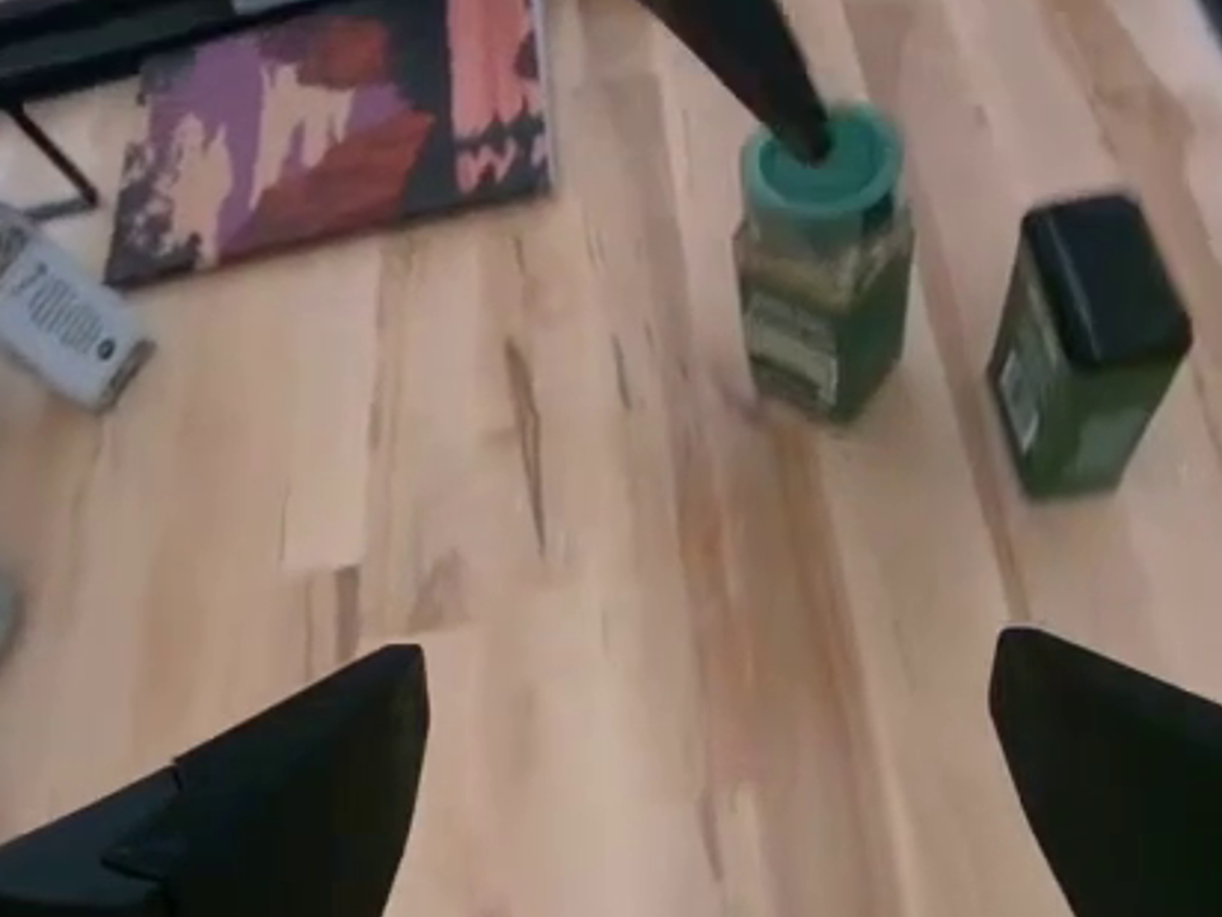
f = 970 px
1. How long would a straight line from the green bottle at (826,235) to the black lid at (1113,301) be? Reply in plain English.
Roughly 7.8 cm in a straight line.
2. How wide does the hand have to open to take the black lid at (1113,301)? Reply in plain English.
Around 2.9 cm across.
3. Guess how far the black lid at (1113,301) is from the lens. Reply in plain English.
Close to 25.3 cm.
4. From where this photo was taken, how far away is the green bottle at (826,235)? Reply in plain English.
Maybe 26.0 cm.
